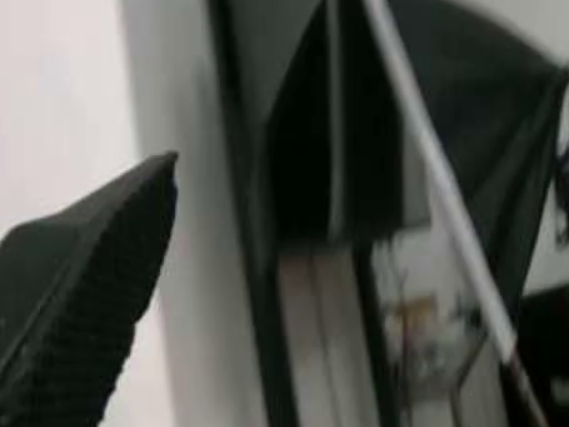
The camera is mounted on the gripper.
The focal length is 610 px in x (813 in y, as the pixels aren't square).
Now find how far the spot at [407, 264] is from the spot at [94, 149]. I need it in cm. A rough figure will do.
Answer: 200 centimeters
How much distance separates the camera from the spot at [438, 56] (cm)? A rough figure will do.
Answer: Approximately 127 centimeters.
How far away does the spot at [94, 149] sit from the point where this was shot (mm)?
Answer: It's about 931 millimeters away.
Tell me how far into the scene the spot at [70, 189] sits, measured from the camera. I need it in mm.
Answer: Looks like 954 millimeters.
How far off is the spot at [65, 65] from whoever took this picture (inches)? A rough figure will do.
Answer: I'd say 37 inches.
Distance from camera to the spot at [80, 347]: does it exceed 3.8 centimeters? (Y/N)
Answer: Y
